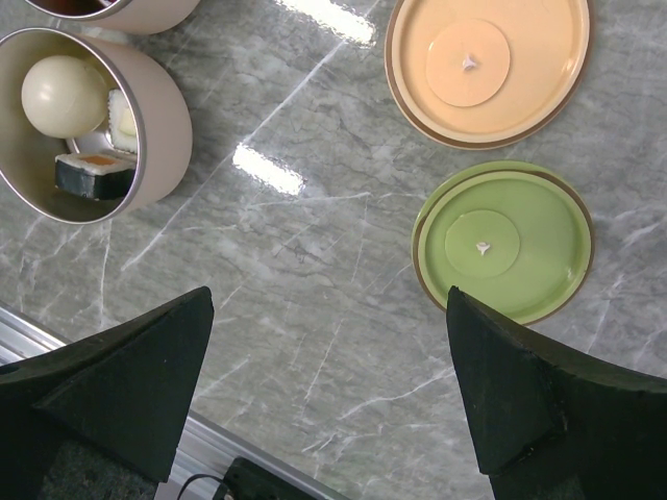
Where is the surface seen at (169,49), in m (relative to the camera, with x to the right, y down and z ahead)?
(-0.119, -0.137, 0.281)

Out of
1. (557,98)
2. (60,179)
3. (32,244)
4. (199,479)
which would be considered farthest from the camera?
(199,479)

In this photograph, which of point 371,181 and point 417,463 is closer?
point 371,181

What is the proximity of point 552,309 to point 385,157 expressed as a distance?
0.486 ft

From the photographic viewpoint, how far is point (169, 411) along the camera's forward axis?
0.114 metres

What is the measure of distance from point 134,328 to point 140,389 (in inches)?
0.59

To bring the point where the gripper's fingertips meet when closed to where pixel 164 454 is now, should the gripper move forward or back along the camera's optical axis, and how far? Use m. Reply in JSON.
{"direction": "back", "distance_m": 0.038}

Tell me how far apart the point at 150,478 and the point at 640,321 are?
302 millimetres

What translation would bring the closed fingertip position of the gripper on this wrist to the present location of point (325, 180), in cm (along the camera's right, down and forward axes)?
(-0.5, -6.5, 13.8)

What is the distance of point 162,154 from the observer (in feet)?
0.848

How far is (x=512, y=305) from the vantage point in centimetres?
27.8

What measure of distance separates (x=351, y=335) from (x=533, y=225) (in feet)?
0.508

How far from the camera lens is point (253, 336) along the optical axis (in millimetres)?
343

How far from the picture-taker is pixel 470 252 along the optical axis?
0.269 m

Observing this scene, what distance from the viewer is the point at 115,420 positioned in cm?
8.8

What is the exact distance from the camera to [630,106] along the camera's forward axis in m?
0.235

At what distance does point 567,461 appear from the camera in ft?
0.227

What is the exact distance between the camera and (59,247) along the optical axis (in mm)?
357

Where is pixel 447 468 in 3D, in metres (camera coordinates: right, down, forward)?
(0.090, 0.187, 0.345)

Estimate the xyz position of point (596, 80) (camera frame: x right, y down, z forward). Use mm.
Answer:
(148, -97, 234)

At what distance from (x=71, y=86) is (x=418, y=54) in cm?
22.0

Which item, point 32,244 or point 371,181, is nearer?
point 371,181

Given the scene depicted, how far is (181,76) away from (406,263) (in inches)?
8.10

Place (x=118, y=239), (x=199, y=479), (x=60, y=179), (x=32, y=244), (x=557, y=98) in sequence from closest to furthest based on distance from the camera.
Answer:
(x=557, y=98) < (x=60, y=179) < (x=118, y=239) < (x=32, y=244) < (x=199, y=479)

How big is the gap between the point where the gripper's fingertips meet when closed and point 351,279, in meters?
0.159

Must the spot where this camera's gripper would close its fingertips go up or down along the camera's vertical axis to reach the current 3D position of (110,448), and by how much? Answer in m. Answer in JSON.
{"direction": "down", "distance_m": 0.024}

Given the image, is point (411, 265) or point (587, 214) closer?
point (587, 214)
